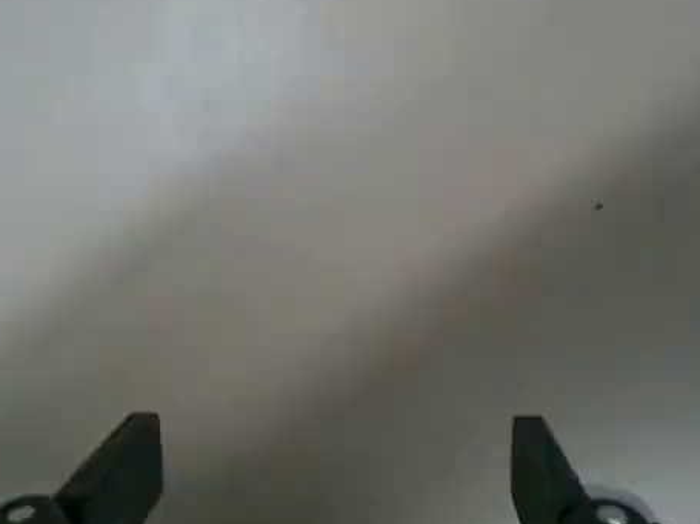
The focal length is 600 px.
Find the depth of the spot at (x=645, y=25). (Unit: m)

0.296 m

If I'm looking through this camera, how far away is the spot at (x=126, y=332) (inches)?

16.3 in

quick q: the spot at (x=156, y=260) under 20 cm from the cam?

nope

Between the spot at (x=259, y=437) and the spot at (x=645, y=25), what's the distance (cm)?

34.6 cm

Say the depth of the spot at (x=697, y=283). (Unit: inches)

12.9 in

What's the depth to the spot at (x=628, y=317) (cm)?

34.1 cm

